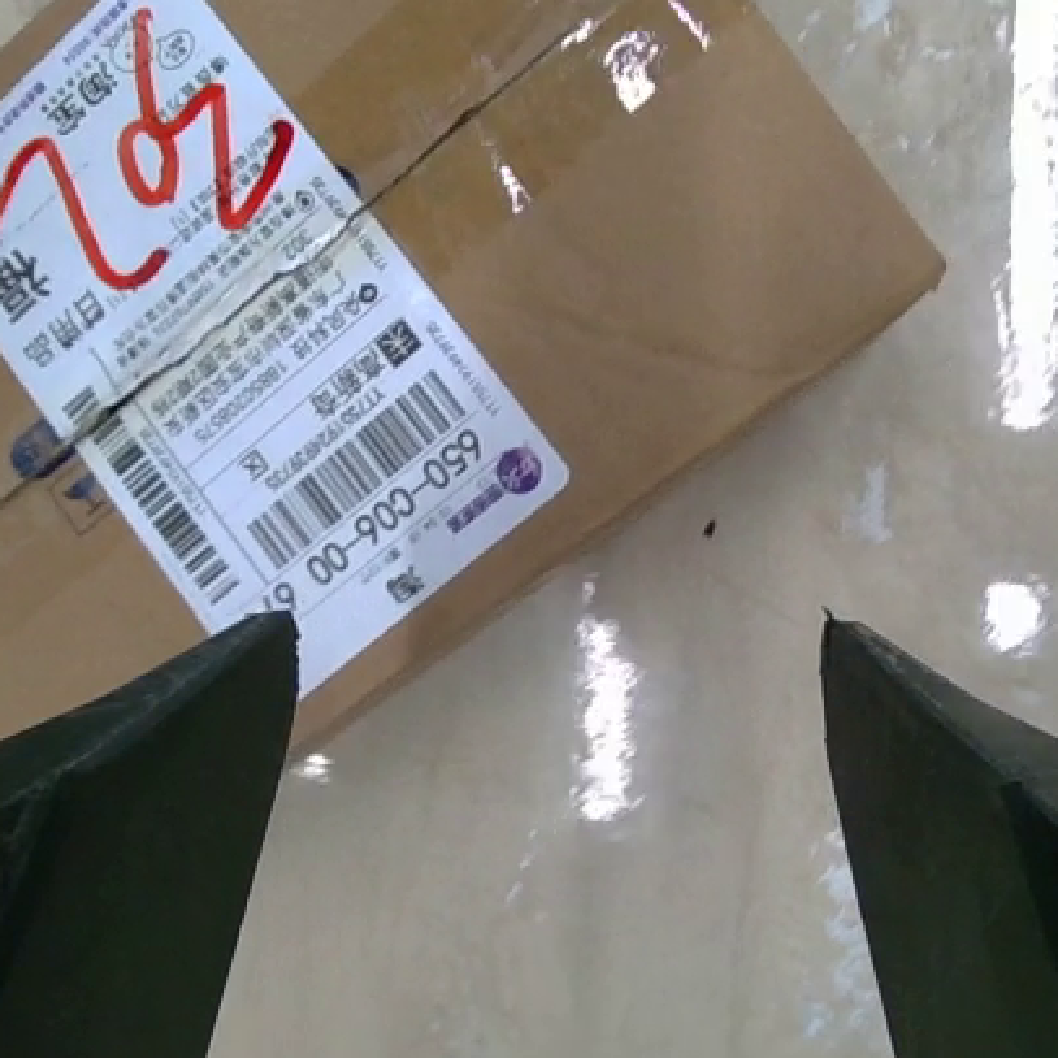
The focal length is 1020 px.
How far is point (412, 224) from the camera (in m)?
0.184
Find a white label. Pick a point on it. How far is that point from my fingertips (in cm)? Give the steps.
Where the fingertips would meet: pixel (556, 644), depth: about 14.8 cm
White label: pixel (315, 453), depth: about 18.9 cm
Forward = object depth - fingertip depth = 18.9 - 14.8 = 4.1 cm
Right of the fingertips: about -4.7 cm
Down from the fingertips: about -2.9 cm
Straight-line distance = sqrt(forward^2 + right^2 + down^2) = sqrt(4.1^2 + (-4.7)^2 + (-2.9)^2) = 6.9 cm
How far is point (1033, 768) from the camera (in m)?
0.091
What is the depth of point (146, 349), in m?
0.193
